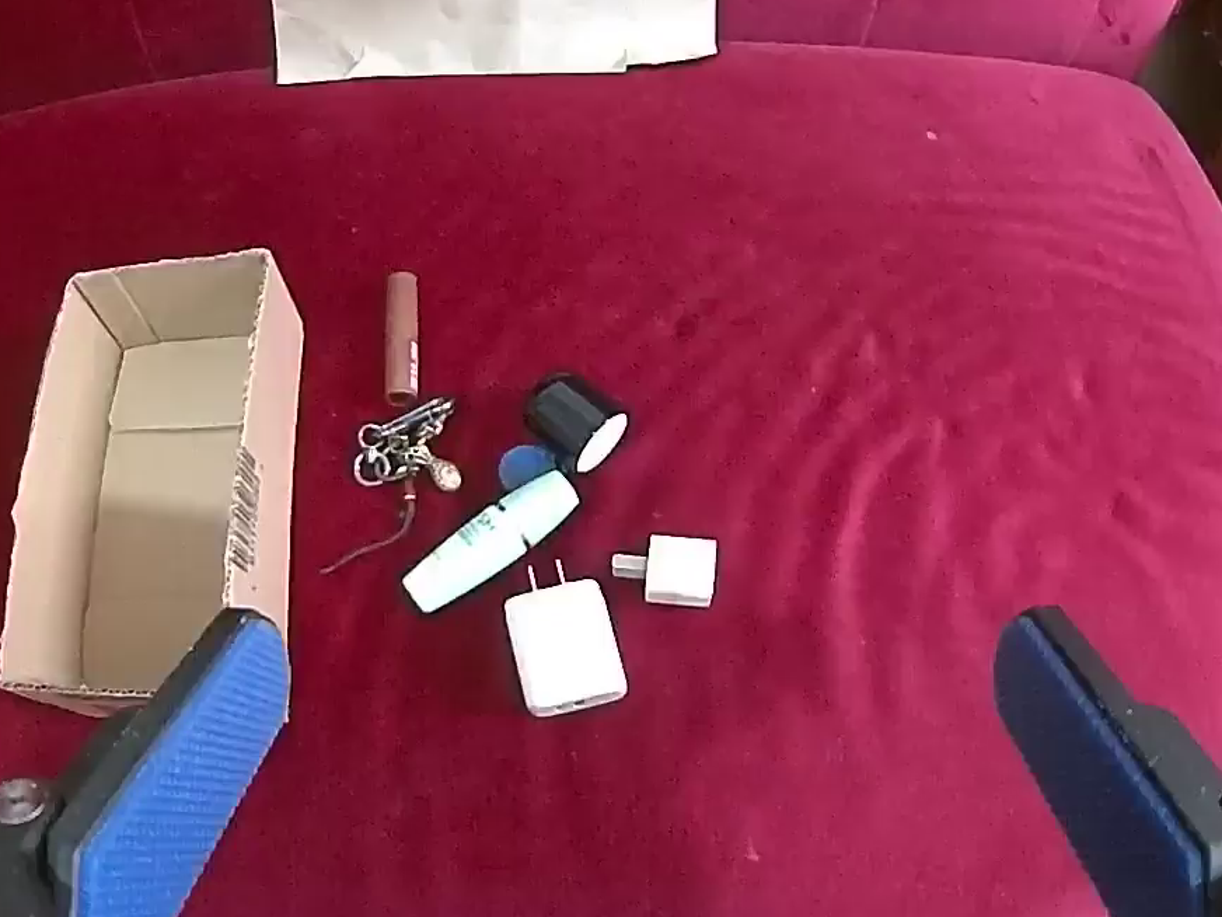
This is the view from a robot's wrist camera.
Question: Which has the lower depth value, the white charger block at (x=558, y=630) or the brown tube?
[A] the brown tube
[B] the white charger block
Answer: B

Question: How distant is the brown tube at (x=401, y=313) from the sofa seat at (x=931, y=333)?
[A] 7in
[B] 3in
[C] 5in
[D] 11in
Answer: D

Question: Is the white charger block at (x=558, y=630) small enough across to fit a 1in opening?
[A] No
[B] Yes
Answer: A

